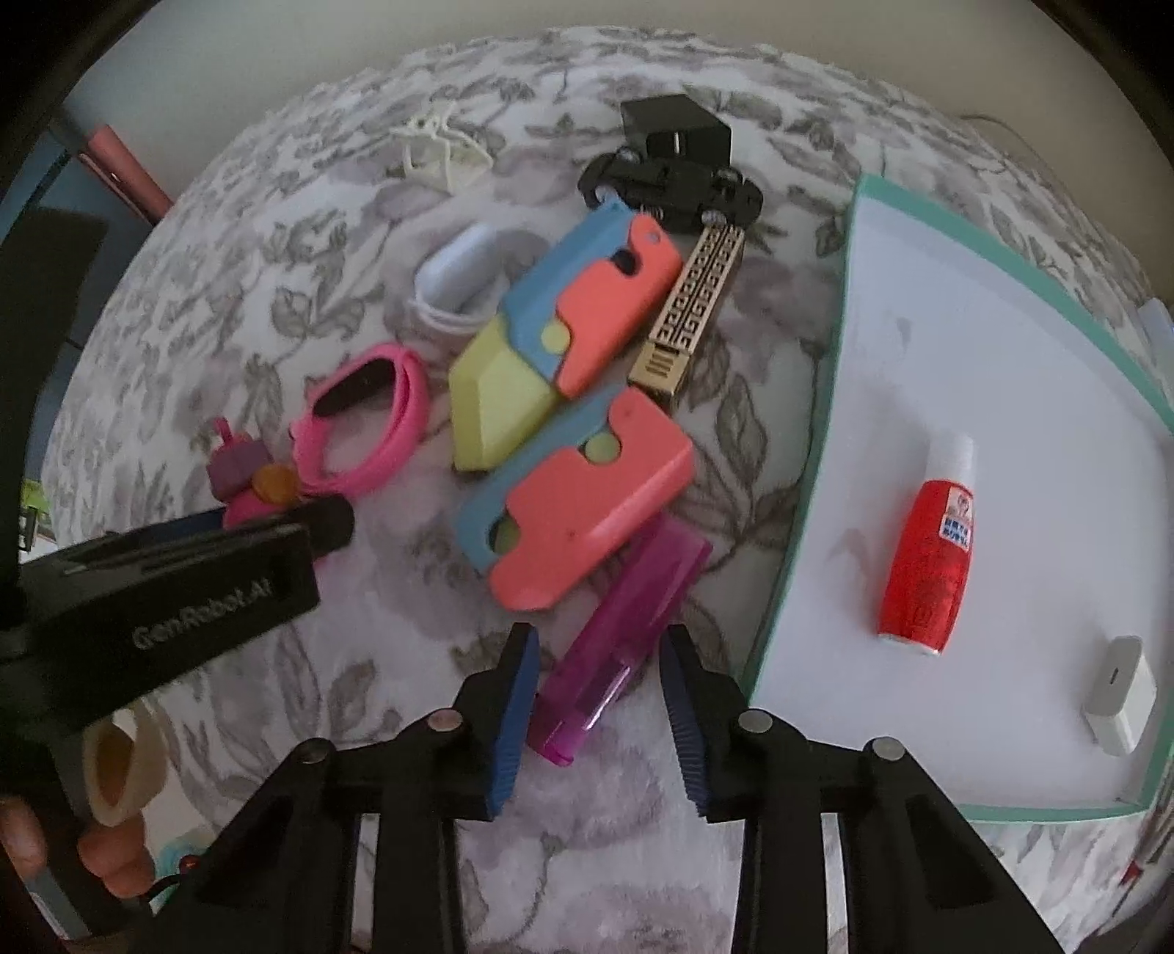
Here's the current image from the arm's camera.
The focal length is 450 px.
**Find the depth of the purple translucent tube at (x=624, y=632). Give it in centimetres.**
Approximately 12.6 cm.

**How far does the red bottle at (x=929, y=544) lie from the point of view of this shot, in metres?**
Approximately 0.108 m.

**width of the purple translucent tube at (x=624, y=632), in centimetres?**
Approximately 2.1 cm.

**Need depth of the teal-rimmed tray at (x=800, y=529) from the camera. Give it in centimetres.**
Approximately 10.6 cm.

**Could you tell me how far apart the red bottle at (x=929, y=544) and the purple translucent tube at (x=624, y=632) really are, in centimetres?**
Approximately 9.6 cm.

